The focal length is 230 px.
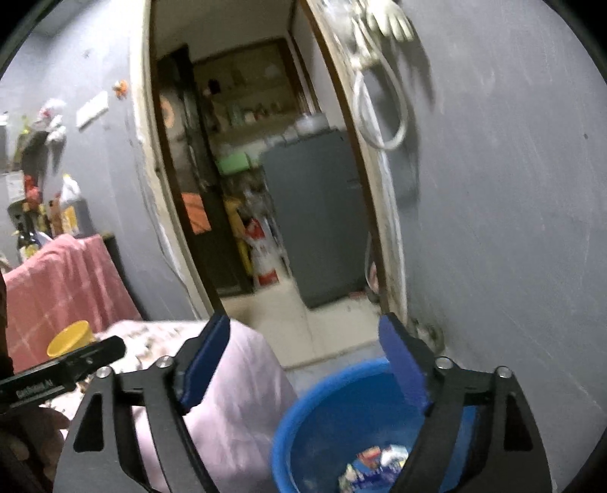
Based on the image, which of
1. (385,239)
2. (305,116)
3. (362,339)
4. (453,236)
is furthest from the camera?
(305,116)

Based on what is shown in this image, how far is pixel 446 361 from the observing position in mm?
71

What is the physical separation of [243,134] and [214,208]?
785mm

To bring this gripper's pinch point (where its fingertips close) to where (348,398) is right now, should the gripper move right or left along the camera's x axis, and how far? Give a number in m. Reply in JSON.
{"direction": "right", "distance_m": 0.072}

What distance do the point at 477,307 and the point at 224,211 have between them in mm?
1464

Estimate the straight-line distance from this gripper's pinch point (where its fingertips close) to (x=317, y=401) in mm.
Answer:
234

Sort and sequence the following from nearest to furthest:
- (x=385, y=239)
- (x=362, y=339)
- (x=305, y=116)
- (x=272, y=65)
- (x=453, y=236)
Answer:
(x=453, y=236), (x=385, y=239), (x=362, y=339), (x=305, y=116), (x=272, y=65)

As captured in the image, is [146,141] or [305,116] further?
[305,116]

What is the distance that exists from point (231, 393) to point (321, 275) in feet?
3.163

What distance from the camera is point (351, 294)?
48.48 inches

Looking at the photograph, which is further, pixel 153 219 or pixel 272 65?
pixel 272 65

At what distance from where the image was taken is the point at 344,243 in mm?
1134

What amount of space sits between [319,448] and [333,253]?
936 millimetres

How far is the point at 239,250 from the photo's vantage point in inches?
63.09

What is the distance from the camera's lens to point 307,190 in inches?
40.87

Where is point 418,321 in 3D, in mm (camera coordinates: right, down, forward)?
(487, 286, 855)

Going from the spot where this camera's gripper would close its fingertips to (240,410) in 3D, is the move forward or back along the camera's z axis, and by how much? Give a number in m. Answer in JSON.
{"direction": "forward", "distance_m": 0.085}

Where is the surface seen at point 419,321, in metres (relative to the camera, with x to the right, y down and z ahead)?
(0.492, 0.283, 0.854)

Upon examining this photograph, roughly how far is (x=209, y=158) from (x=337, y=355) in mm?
1397

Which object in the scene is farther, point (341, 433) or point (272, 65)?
point (272, 65)

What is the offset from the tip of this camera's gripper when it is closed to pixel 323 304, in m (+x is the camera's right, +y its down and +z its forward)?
(0.116, 0.244, 1.112)

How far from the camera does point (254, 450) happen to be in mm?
182

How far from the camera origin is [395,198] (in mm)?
709

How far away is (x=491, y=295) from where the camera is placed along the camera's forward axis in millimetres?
445

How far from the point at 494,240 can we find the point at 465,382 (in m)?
0.529

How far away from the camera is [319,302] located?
1.226 metres

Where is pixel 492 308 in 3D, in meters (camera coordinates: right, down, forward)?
(0.498, 0.144, 0.443)
